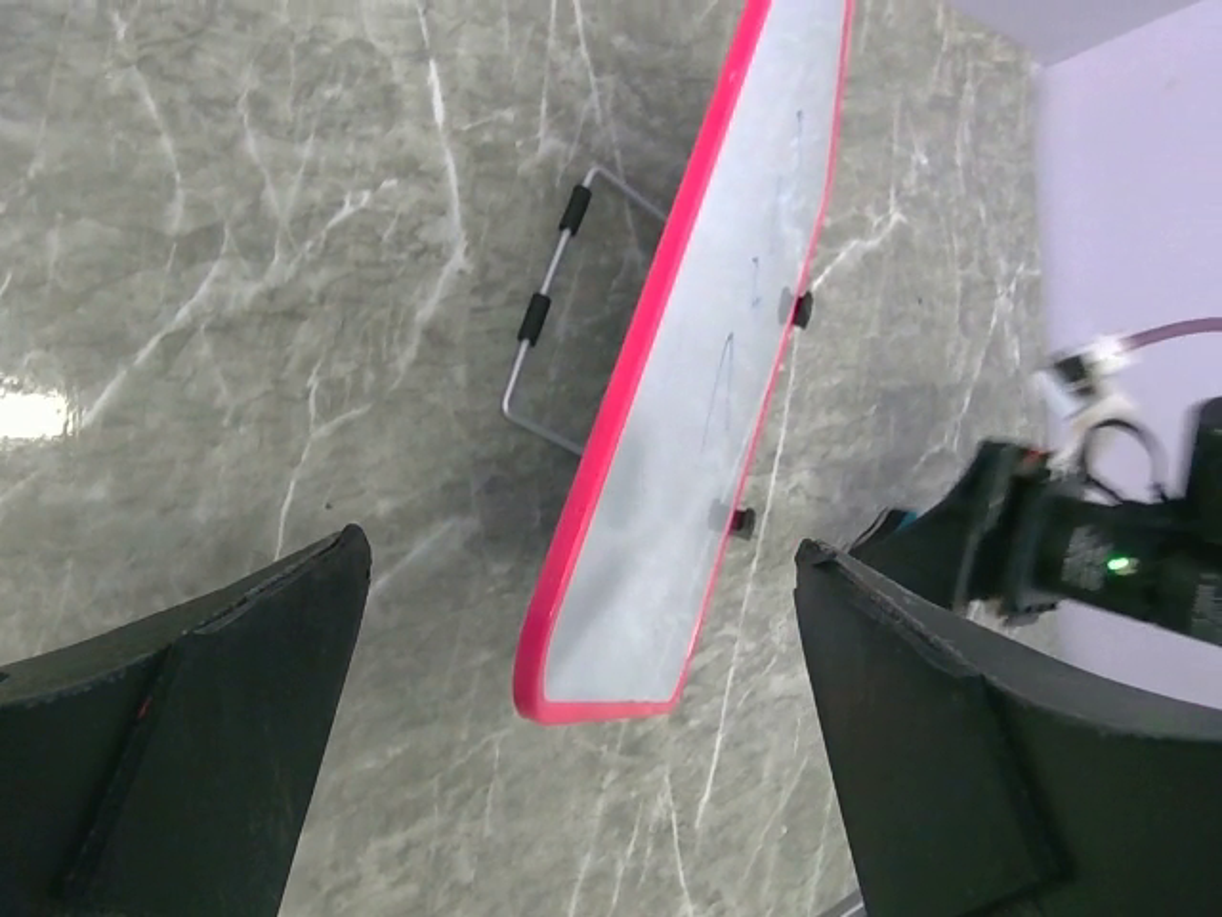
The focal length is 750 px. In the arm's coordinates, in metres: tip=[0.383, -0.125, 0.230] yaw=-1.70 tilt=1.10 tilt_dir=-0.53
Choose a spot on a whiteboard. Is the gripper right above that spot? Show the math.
Whiteboard: at (638, 543)
Going straight down, the gripper lands at: (296, 533)
Gap right in the image ≈ 0.062 m
Gap up in the image ≈ 0.000 m
Image right, in the arm's axes = (cos(yaw), sin(yaw)) = (cos(-1.70), sin(-1.70)) = (-0.129, -0.992)
Image up, in the arm's axes = (-sin(yaw), cos(yaw)) = (0.992, -0.129)
Move = gap right × image right + gap up × image up = 0.062 × (-0.129, -0.992) + 0.000 × (0.992, -0.129) = (-0.008, -0.062) m
Goal = tip + move = (0.383, -0.125) + (-0.008, -0.062) = (0.375, -0.187) m
Distance to move = √((-0.008)² + (-0.062)²) = 0.063 m
Lined up (within 0.02 m)? 0.063 ≥ 0.02, so no
